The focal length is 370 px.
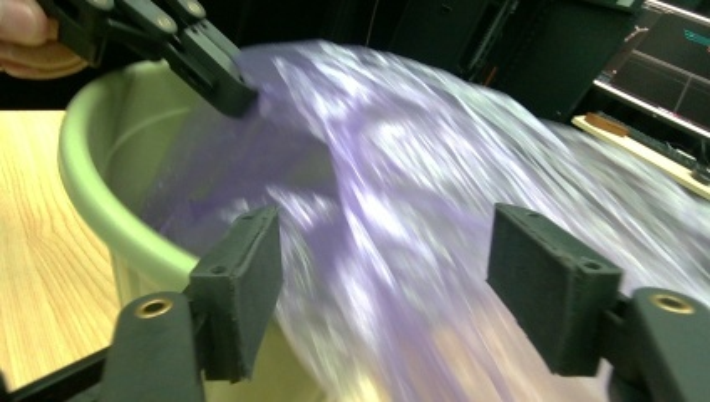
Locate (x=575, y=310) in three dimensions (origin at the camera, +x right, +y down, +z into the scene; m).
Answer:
(0.040, 0.020, 0.066)

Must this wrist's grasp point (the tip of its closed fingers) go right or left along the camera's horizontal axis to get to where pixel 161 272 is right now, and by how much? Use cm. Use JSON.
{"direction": "left", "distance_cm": 6.7}

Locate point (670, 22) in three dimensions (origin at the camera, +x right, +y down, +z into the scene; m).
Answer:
(1.203, -0.678, 1.378)

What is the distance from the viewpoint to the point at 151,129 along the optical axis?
0.209 meters

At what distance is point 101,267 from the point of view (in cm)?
31.0

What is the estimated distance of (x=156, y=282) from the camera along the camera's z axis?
111mm

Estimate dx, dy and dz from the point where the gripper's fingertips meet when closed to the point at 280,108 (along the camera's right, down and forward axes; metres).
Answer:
(-0.042, -0.048, 0.050)

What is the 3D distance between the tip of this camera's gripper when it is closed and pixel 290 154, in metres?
0.068

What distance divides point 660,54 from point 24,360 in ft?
6.412

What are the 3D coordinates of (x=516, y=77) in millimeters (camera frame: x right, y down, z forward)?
(780, -591, 1739)

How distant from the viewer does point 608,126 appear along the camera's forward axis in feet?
4.295

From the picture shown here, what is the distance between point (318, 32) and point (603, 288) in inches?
61.53

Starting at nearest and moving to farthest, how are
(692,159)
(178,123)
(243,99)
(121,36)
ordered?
(121,36), (243,99), (178,123), (692,159)

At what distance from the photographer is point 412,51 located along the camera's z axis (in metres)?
1.501

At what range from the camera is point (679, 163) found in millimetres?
1319

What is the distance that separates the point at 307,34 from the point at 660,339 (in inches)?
61.57

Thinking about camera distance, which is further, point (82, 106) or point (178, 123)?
point (178, 123)

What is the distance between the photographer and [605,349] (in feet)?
0.216

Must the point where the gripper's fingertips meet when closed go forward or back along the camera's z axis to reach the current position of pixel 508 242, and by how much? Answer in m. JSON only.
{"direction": "back", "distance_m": 0.025}

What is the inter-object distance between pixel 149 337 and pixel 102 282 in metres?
0.307

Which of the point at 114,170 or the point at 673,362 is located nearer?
the point at 673,362

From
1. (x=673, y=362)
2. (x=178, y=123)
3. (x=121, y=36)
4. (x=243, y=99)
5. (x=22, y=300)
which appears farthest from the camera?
(x=22, y=300)

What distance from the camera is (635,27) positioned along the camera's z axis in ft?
4.700

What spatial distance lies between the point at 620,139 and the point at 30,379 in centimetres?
161.2

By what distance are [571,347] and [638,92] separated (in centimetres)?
185.0

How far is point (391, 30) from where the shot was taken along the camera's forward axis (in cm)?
150.6

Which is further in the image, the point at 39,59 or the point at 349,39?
the point at 349,39
